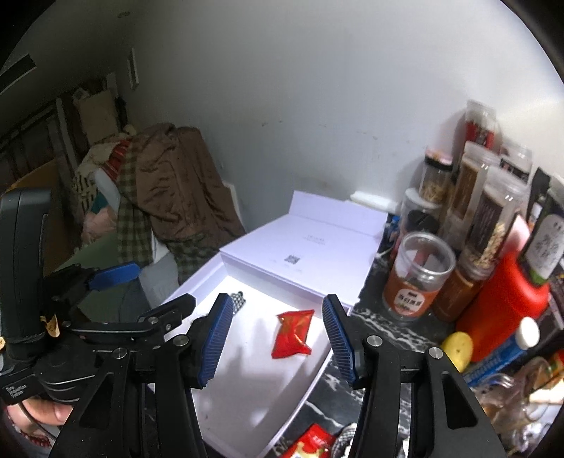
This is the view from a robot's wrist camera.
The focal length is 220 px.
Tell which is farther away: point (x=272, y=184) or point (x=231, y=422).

Point (x=272, y=184)

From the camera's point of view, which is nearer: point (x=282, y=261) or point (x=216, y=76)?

Point (x=282, y=261)

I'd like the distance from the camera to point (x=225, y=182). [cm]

92.2 centimetres

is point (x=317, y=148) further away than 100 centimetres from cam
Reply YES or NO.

NO

